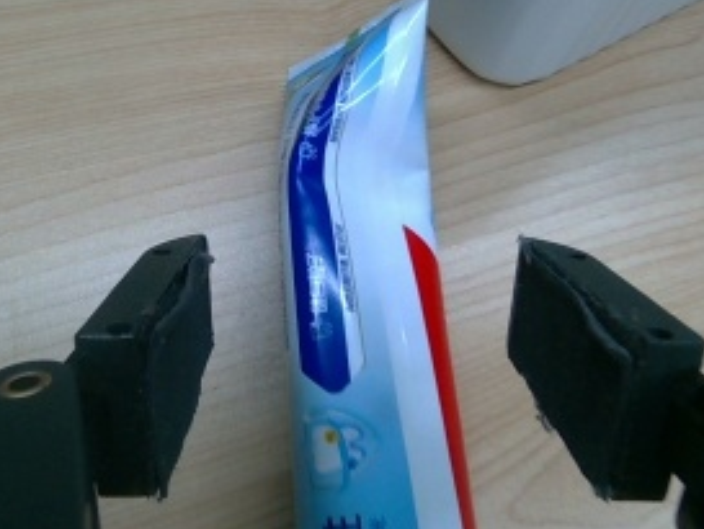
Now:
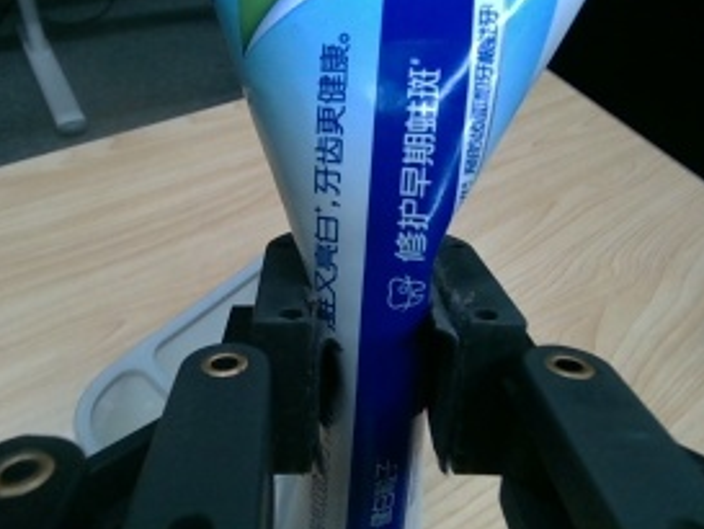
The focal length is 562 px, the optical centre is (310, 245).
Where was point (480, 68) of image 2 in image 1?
moved
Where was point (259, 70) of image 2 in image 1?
moved
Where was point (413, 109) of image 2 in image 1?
moved
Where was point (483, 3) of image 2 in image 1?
moved
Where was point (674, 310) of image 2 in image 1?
out of view
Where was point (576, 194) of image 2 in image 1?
out of view
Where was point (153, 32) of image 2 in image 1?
out of view
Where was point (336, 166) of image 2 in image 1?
moved
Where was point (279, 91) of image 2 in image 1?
moved
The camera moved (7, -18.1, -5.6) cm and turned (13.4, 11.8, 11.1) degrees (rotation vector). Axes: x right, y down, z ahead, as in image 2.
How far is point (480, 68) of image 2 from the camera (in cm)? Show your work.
In image 1: it moved, so can't triangulate
Estimated depth ≈ 7.2 cm
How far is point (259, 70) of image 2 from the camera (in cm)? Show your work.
In image 1: it moved, so can't triangulate
Estimated depth ≈ 7.7 cm
